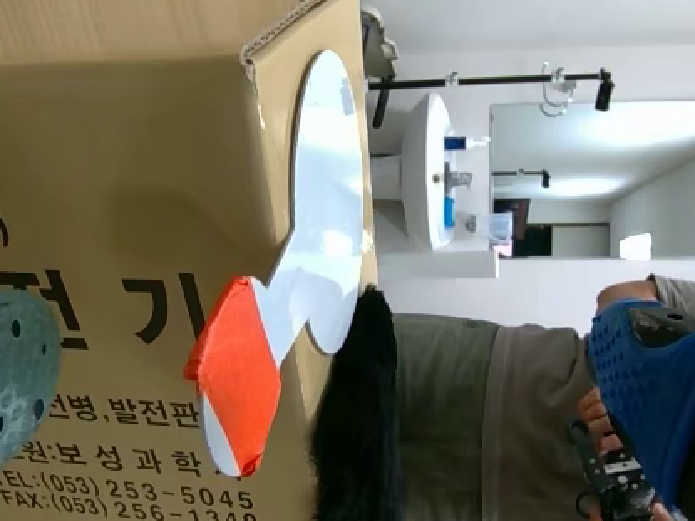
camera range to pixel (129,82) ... 4.3 in.
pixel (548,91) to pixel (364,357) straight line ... 85.3 in.
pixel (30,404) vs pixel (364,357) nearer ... Pixel (30,404).
